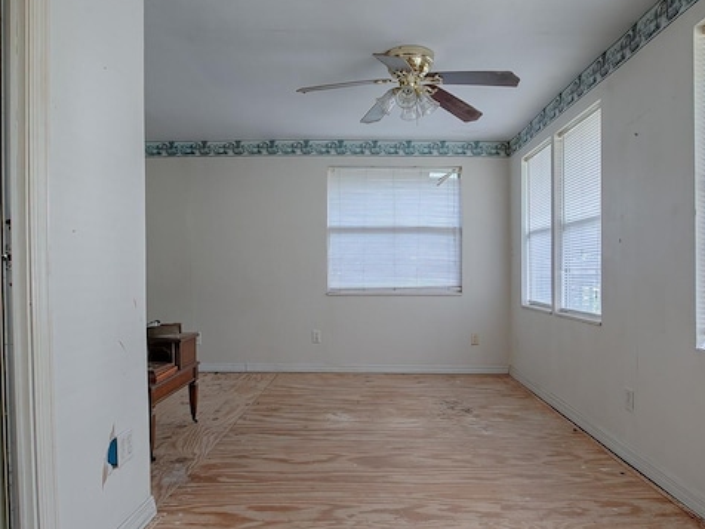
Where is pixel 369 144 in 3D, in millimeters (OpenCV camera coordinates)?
(189, -1189, 4770)

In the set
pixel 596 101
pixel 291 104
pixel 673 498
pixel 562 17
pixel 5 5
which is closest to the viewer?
pixel 5 5

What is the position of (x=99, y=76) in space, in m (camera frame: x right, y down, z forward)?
(-0.87, -0.65, 1.77)

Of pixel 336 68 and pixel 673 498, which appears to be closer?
pixel 673 498

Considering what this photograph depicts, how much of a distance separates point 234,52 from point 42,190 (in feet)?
5.81

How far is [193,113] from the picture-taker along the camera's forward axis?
4049mm

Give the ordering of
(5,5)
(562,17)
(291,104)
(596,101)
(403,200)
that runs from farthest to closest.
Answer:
(403,200) → (291,104) → (596,101) → (562,17) → (5,5)

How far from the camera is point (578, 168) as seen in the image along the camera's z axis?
3.22 m

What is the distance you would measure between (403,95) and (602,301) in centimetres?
173

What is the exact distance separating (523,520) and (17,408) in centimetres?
185

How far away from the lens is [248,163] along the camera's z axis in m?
4.92

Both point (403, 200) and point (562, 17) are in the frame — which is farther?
point (403, 200)

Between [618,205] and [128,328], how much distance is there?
2.56m

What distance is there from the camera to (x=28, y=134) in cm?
143

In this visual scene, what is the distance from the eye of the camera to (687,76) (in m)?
2.00

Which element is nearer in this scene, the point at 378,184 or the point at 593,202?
the point at 593,202

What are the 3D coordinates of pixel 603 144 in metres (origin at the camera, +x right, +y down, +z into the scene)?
(1.53, -0.73, 2.79)

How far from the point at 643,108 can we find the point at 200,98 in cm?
297

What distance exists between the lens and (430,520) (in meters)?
1.92

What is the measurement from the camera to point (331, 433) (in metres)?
3.06

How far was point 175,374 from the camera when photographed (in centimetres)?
280

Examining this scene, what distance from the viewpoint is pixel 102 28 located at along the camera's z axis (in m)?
1.78

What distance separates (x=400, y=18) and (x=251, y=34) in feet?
2.70
